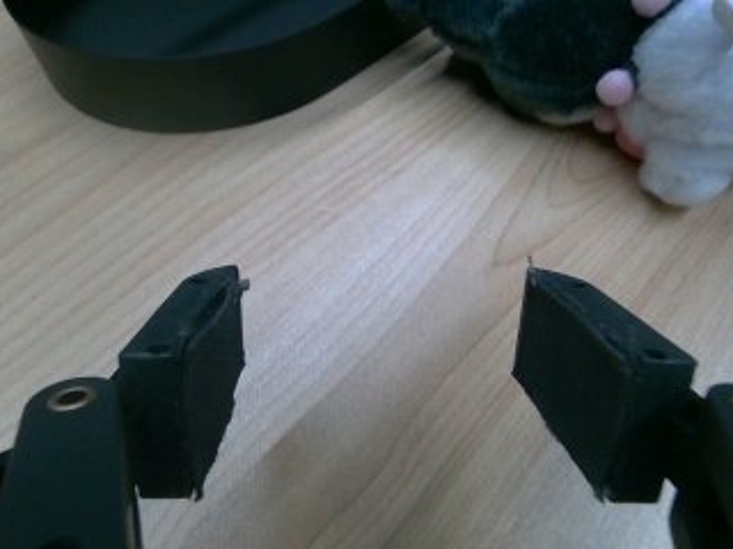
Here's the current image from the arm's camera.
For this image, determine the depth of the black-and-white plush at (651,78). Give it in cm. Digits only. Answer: 14.6
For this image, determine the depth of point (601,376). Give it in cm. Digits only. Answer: 7.6
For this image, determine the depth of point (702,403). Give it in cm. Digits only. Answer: 7.0
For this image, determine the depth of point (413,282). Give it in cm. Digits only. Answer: 14.7
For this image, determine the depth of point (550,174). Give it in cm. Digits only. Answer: 17.1
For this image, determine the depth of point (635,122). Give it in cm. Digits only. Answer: 15.7
